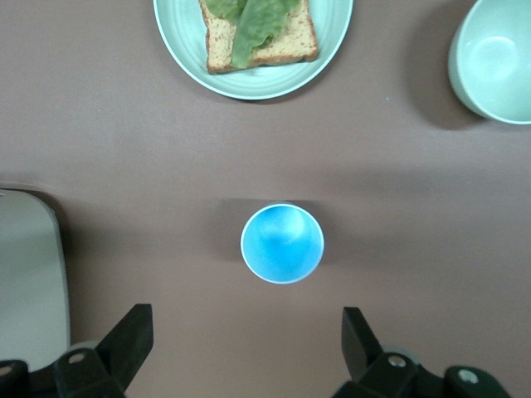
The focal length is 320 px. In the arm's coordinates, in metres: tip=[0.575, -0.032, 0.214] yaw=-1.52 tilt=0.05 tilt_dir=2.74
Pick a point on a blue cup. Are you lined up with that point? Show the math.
Blue cup: at (283, 240)
Going straight down, the gripper lands at: (263, 232)
Error right in the image ≈ 0.023 m
Error up in the image ≈ -0.011 m
Image right, in the arm's axes = (cos(yaw), sin(yaw)) = (cos(-1.52), sin(-1.52)) = (0.051, -0.999)
Image up, in the arm's axes = (-sin(yaw), cos(yaw)) = (0.999, 0.051)
Move = error right × image right + error up × image up = 0.023 × (0.051, -0.999) + (-0.011) × (0.999, 0.051) = (-0.010, -0.024) m
Target = tip + move = (0.575, -0.032) + (-0.010, -0.024) = (0.565, -0.056) m
Distance to move = √((-0.010)² + (-0.024)²) = 0.026 m
Lined up (within 0.02 m)? 0.026 ≥ 0.02, so no
